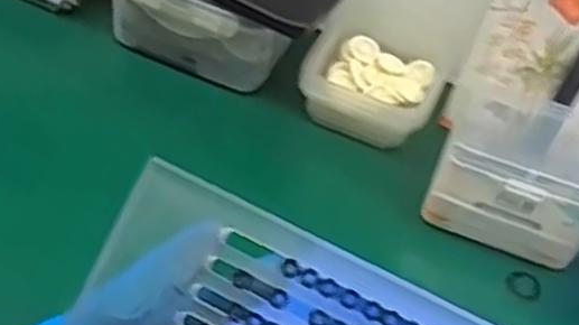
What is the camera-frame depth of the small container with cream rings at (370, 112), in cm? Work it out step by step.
Edge pixels: (303, 61), (427, 122)
Actual size parallel to the image plane ~ 9.0 cm
Size in pixels = sqrt((427 - 303)**2 + (122 - 61)**2) = 138 px
Focal length ~ 810 px
Distance = focal length * actual size / size in pixels = 810 * 9.0 / 138 = 52.8 cm
